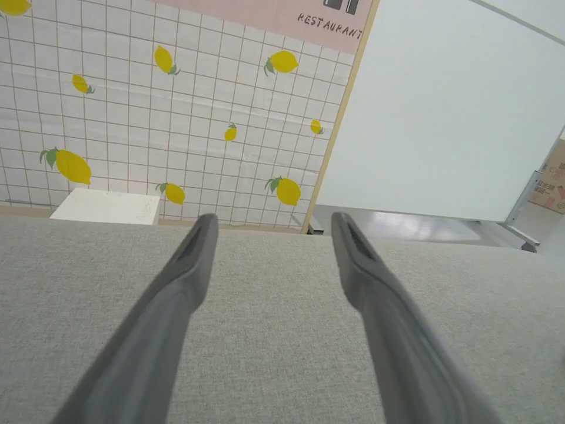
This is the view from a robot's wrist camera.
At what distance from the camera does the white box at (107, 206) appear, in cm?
68.7 centimeters

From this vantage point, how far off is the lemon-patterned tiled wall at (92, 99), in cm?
62.3 centimeters

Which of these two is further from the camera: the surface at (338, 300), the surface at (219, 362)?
The surface at (338, 300)

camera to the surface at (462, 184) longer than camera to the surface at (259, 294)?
Yep

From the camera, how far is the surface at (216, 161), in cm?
77.5 centimeters

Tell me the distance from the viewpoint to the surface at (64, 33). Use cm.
54.6 centimeters

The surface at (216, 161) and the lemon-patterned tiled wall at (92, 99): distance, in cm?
32.3 centimeters

